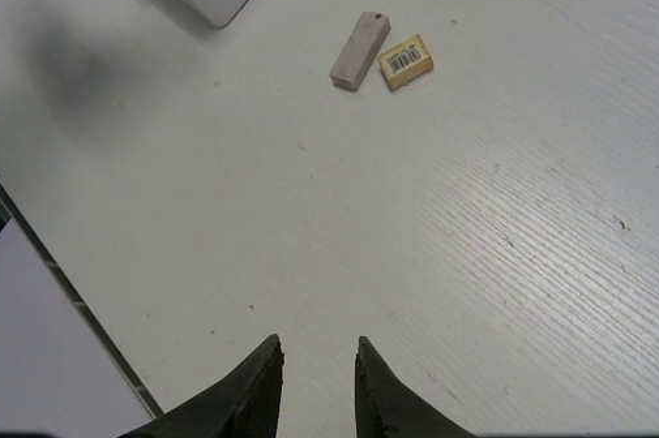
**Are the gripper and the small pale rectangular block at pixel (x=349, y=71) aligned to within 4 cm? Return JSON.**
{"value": false}

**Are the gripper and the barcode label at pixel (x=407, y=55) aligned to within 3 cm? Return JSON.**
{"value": false}

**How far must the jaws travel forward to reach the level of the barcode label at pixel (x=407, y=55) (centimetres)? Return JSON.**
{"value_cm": 25.9}

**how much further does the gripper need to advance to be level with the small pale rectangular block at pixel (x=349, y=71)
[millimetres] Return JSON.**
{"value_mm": 266}

